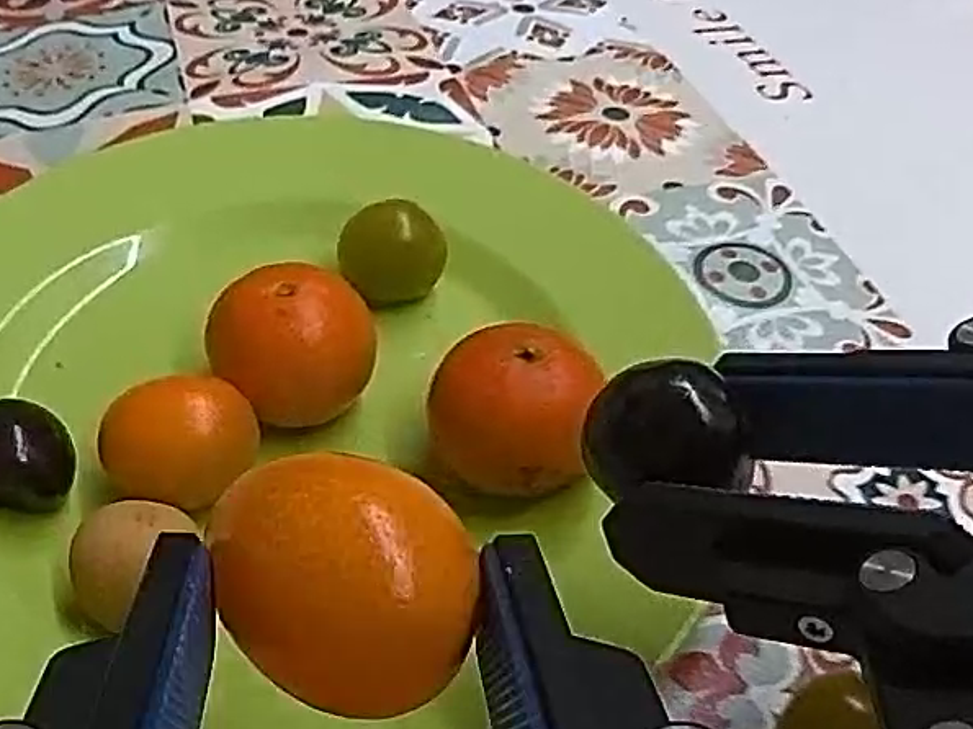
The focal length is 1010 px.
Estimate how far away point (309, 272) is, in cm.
23.2
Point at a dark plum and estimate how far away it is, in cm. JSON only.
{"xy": [664, 424], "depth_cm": 13.9}
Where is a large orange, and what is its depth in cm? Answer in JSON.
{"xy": [345, 579], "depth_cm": 11.0}
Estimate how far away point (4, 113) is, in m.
0.360
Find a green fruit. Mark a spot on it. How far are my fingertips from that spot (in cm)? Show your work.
Where the fingertips would meet: at (342, 568), depth ≈ 13.1 cm
Green fruit: at (390, 250), depth ≈ 26.0 cm
Ahead = object depth - fingertip depth = 26.0 - 13.1 = 12.9 cm
Right of the fingertips ≈ 1.2 cm
Down from the fingertips ≈ -4.9 cm
Straight-line distance = √(ahead² + right² + down²) = √(12.9² + 1.2² + (-4.9)²) = 13.9 cm
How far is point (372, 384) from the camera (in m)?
0.249
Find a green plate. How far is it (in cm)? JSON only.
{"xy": [13, 322], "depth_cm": 25.8}
